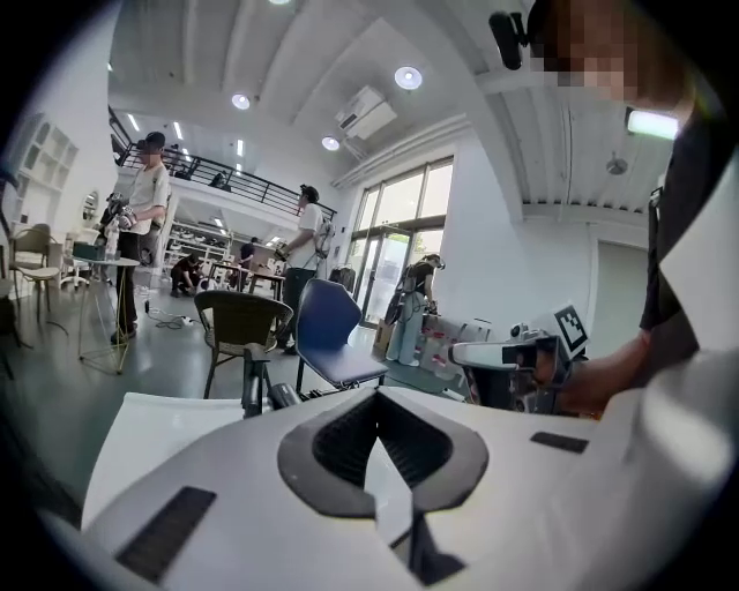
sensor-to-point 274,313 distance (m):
0.77
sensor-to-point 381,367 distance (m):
0.90
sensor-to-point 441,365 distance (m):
2.02
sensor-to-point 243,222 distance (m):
5.06
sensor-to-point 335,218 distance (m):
6.18
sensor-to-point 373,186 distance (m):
5.43
